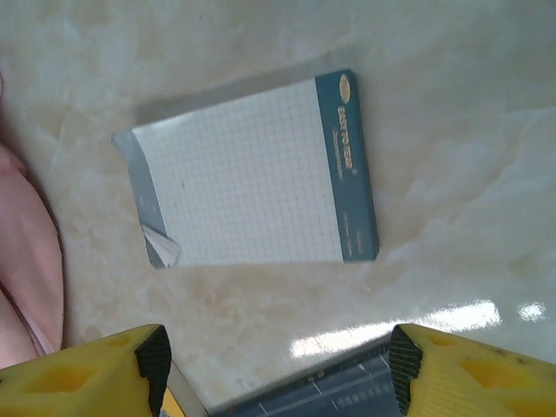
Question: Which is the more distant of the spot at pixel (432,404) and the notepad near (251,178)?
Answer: the notepad near (251,178)

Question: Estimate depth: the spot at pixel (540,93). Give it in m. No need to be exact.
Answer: 0.14 metres

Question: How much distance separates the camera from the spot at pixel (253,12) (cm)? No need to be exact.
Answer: 17 centimetres

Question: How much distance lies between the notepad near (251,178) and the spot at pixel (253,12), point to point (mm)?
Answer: 85 millimetres

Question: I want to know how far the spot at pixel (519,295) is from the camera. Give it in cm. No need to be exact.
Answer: 16 centimetres

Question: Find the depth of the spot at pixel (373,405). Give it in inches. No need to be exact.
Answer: 8 inches

